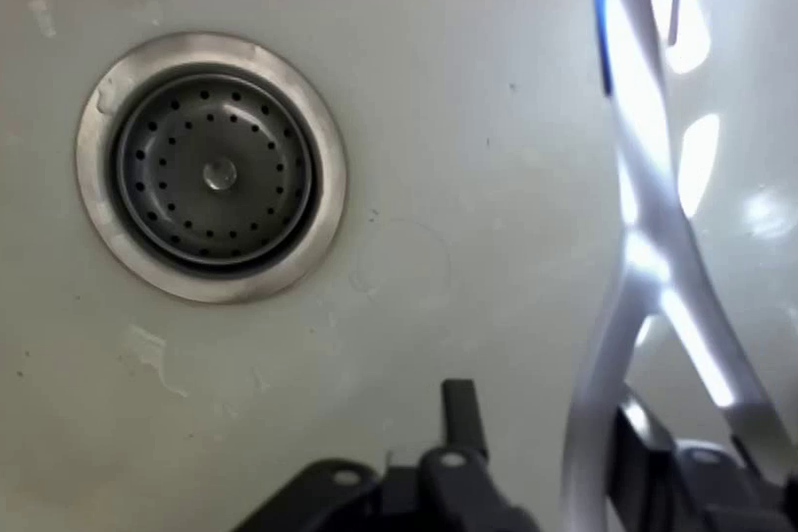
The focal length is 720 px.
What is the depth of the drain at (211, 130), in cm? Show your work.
Actual span ≈ 10.8 cm
Endpoints: (211, 34), (211, 301)
Apparent span = 301 - 34 = 267 px
Distance = focal length * actual span / apparent span = 720 * 10.8 / 267 = 29.1 cm
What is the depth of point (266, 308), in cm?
31.8
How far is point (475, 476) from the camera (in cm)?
12.1
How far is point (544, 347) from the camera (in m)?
0.320
